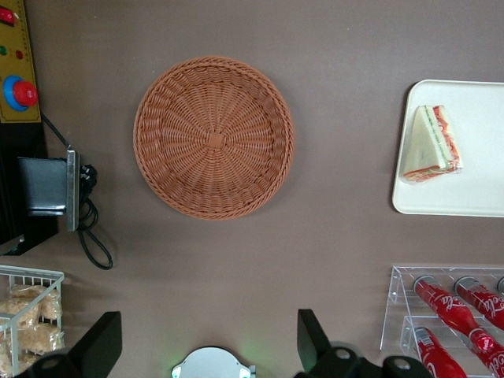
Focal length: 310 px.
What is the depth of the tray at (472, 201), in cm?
62.5
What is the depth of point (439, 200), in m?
0.635
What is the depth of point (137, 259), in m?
0.674
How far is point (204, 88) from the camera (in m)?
0.568
